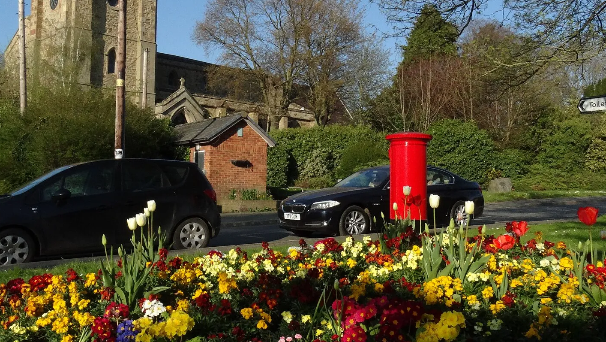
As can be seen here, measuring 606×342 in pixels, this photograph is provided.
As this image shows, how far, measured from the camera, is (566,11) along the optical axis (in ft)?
35.3

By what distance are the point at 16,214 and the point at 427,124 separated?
31283 mm

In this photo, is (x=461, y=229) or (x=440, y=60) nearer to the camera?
(x=461, y=229)

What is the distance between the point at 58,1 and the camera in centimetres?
4739

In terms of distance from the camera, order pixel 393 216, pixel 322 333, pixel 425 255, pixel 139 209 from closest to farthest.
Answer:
pixel 322 333 → pixel 425 255 → pixel 393 216 → pixel 139 209

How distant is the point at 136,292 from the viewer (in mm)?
4331

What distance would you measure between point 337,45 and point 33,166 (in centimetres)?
3225

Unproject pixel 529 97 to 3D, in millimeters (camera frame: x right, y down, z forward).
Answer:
(13964, -4544, 38308)

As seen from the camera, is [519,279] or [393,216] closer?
[519,279]

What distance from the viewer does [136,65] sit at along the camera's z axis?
50622 millimetres

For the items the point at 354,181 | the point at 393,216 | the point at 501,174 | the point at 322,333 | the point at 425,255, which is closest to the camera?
the point at 322,333

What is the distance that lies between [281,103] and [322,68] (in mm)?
4430

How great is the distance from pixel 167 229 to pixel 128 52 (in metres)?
43.9

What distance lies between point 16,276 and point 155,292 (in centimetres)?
319

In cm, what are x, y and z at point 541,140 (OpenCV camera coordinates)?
(1466, -191, 3823)

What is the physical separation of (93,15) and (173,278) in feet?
155

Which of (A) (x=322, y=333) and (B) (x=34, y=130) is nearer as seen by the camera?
(A) (x=322, y=333)

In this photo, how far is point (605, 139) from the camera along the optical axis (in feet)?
123

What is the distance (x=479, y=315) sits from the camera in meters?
4.16

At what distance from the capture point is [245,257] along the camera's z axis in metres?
6.00

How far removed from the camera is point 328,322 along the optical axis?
13.1 feet

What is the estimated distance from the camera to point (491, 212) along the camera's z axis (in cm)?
2182

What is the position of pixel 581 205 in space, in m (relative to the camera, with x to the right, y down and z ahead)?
(11.39, 1.39, 25.60)
